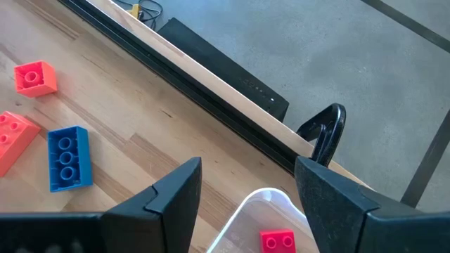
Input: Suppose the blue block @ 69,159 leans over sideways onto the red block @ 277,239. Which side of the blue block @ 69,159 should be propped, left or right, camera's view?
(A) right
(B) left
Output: A
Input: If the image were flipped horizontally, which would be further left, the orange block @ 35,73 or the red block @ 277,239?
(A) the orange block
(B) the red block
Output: B
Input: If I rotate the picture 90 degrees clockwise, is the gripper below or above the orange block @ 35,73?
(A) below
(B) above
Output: A
